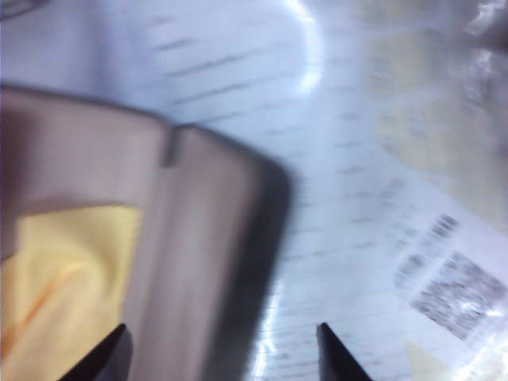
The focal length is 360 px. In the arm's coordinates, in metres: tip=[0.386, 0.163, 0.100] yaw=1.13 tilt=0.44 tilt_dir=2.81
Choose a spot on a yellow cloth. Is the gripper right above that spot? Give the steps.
Yellow cloth: at (64, 279)
Going straight down, the gripper lands at: (247, 260)
Gap right in the image ≈ -0.079 m
Gap up in the image ≈ -0.010 m
Image right, in the arm's axes = (cos(yaw), sin(yaw)) = (cos(1.13), sin(1.13)) = (0.427, 0.904)
Image up, in the arm's axes = (-sin(yaw), cos(yaw)) = (-0.904, 0.427)
Move = gap right · image right + gap up · image up = -0.079 · (0.427, 0.904) + (-0.010) · (-0.904, 0.427) = (-0.025, -0.076) m
Target = tip + move = (0.386, 0.163) + (-0.025, -0.076) = (0.361, 0.087) m
Distance to move = √((-0.025)² + (-0.076)²) = 0.080 m
Lined up (within 0.02 m)? 0.080 ≥ 0.02, so no
